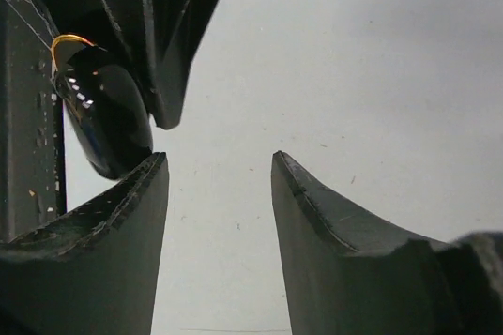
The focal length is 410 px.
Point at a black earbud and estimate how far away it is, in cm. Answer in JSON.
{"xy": [94, 82], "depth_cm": 12.6}
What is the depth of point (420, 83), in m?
0.33
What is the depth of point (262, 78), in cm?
33.8
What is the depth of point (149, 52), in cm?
13.4
